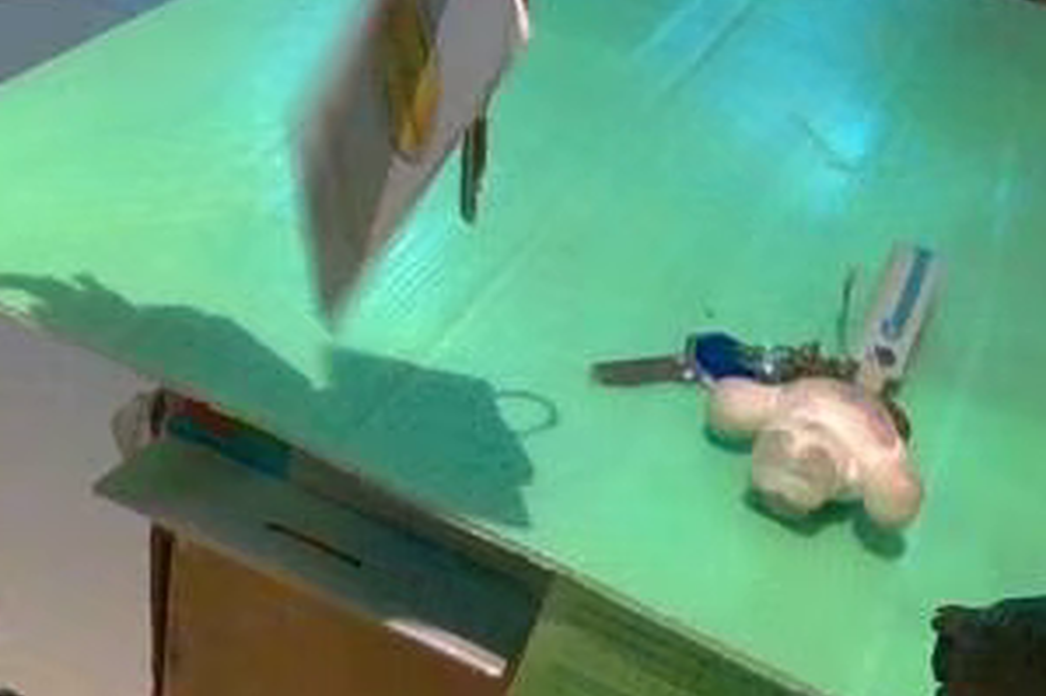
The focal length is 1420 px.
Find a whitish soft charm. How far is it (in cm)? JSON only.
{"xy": [830, 445], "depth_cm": 33.4}
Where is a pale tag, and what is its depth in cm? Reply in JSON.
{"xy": [411, 78], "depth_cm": 25.0}
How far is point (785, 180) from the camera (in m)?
0.471
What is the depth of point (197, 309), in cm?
36.8
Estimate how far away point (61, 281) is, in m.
0.367
